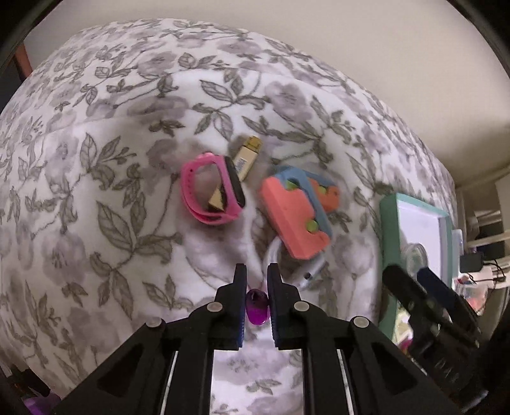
Q1. Would a 9.5 cm slot accommodate the orange-and-blue block toy @ (299, 213) widthwise? (Y/N)
A1. Y

Q2. Need the farther of the orange-and-blue block toy @ (299, 213) and the tray @ (389, 224) from the camera.
A2. tray

Q3. From this vantage point, how far off is the floral bedspread @ (95, 191)? Measure in centimeters. Number only.
A3. 14.5

Q4. Find the distance between the tray @ (389, 224) and the orange-and-blue block toy @ (299, 213). Measure in centimeters. Number only.
A4. 14.7

